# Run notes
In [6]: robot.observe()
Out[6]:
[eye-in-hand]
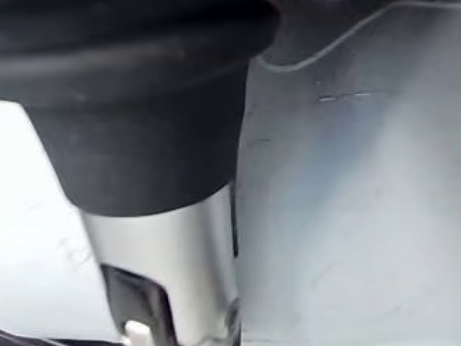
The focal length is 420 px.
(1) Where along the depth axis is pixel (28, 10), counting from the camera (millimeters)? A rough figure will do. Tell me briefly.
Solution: 46 millimeters or so.
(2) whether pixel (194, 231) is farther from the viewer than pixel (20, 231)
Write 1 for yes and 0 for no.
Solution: 0
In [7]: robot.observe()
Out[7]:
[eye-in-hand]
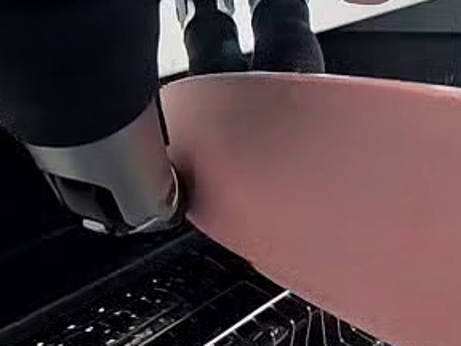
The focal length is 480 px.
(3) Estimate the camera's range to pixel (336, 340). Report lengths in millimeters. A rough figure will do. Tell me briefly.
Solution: Depth: 473 millimeters.
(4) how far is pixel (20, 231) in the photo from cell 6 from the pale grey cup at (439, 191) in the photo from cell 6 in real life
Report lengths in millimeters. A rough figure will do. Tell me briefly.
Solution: It's about 80 millimeters.
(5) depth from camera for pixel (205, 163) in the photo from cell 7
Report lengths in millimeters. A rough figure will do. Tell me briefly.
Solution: It's 99 millimeters away.
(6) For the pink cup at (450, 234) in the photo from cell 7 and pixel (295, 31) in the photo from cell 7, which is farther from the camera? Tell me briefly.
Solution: That would be pixel (295, 31) in the photo from cell 7.
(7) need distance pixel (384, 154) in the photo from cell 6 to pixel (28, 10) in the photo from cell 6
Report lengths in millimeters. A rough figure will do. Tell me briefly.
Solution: Looks like 59 millimeters.
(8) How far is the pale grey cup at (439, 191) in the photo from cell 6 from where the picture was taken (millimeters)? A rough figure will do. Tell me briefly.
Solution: Estimated at 73 millimeters.
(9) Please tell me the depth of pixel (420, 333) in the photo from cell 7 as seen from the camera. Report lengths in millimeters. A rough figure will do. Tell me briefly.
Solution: Pixel (420, 333) in the photo from cell 7 sits about 79 millimeters away.
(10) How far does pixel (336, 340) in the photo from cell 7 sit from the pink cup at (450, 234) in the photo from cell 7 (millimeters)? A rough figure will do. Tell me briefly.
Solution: approx 435 millimeters
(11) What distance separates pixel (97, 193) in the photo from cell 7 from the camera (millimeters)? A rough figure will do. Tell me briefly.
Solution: The depth is 84 millimeters.
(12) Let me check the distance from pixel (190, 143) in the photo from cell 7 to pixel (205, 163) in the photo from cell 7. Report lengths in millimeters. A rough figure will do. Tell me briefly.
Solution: Roughly 5 millimeters.
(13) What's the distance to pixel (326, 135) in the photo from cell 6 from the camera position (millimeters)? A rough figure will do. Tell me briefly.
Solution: That's 76 millimeters.
